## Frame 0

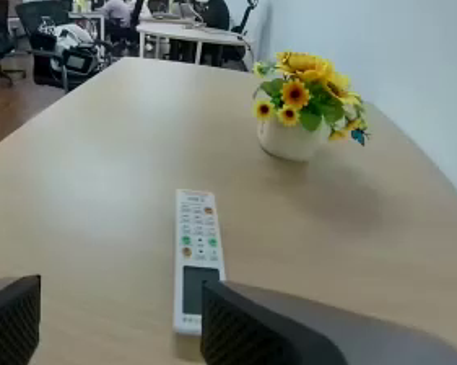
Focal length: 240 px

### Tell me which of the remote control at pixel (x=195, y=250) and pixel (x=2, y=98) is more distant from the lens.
Pixel (x=2, y=98)

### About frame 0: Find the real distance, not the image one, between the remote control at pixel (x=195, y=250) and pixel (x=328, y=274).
14 centimeters

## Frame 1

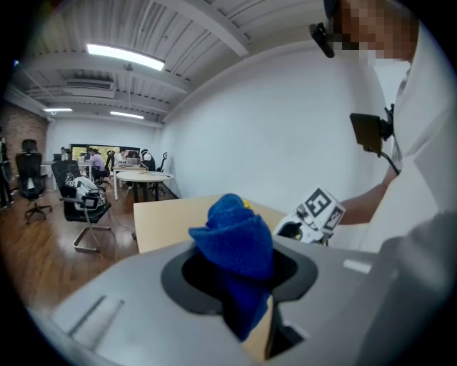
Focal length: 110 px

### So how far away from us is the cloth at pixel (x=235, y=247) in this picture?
7 centimeters

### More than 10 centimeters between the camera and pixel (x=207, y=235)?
No

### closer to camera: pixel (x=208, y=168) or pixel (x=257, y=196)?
Pixel (x=257, y=196)

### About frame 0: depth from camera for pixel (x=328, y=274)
26 centimeters

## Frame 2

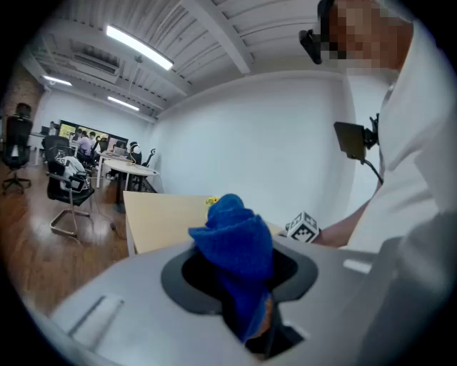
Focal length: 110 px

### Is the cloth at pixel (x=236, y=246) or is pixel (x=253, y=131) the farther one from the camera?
Pixel (x=253, y=131)

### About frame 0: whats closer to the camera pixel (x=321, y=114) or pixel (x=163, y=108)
Pixel (x=321, y=114)

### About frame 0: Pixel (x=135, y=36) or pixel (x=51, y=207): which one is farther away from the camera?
Pixel (x=135, y=36)

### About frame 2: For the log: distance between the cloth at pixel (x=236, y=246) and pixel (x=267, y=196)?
101 centimeters

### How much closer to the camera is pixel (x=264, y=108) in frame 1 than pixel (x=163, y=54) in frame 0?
260 centimeters

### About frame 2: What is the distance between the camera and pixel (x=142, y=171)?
136 centimeters

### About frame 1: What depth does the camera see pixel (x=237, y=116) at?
120 centimeters

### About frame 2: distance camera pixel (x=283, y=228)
87 centimeters

